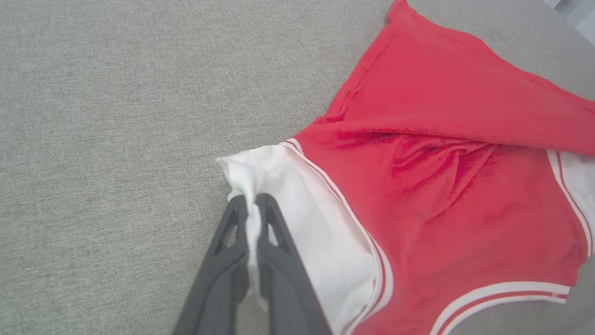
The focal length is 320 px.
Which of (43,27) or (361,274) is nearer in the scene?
(361,274)

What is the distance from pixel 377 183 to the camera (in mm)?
248

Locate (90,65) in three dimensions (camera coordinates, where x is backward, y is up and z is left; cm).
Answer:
(-24.5, 8.3, 16.6)

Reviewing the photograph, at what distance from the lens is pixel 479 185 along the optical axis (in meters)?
0.285

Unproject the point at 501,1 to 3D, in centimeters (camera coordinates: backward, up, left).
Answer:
(-51.9, 25.2, -30.9)

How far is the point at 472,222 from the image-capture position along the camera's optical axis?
0.867 ft

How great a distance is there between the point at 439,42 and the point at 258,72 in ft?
0.689

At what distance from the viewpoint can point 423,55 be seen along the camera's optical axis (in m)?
0.348

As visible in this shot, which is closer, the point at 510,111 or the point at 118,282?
the point at 118,282

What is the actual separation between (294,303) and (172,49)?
10.66 inches

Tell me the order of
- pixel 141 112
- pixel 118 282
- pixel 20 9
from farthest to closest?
pixel 20 9, pixel 141 112, pixel 118 282

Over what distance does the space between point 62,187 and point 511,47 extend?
0.512 meters

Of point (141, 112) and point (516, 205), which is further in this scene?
point (516, 205)

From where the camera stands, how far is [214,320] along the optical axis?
6.1 centimetres

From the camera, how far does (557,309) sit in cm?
26.7

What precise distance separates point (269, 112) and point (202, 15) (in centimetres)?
13.4

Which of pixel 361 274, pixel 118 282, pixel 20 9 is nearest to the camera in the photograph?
pixel 361 274

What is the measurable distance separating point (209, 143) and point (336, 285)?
0.464 ft

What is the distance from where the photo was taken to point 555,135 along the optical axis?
29.1cm

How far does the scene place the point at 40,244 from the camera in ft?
0.563

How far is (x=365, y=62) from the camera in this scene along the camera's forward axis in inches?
12.78

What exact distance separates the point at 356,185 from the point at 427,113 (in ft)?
0.338

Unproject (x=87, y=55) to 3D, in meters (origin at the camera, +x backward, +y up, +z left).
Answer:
(-0.250, 0.093, 0.172)
